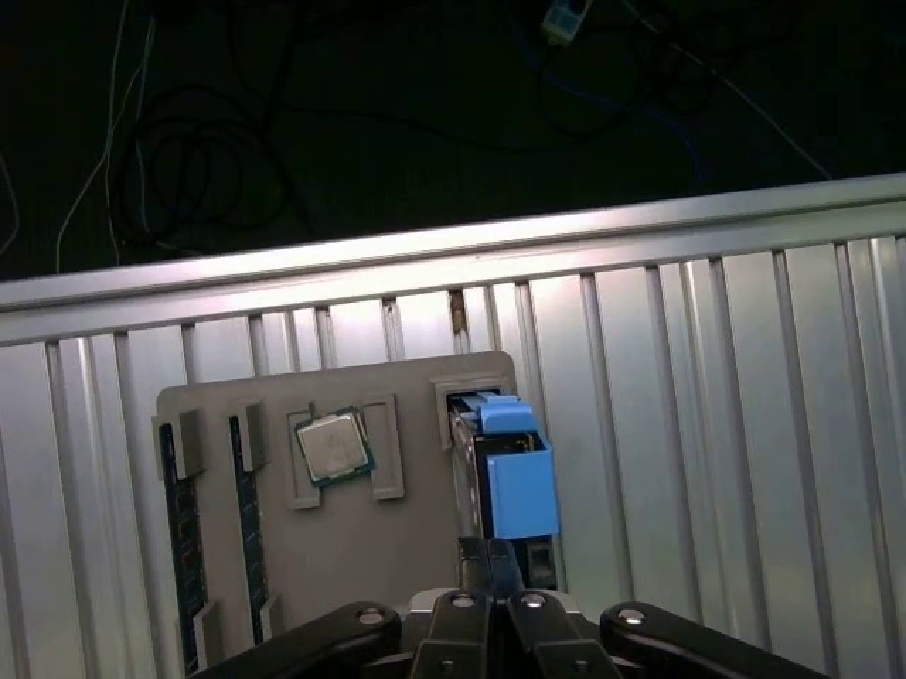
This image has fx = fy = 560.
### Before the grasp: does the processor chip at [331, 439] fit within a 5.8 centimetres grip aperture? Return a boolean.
True

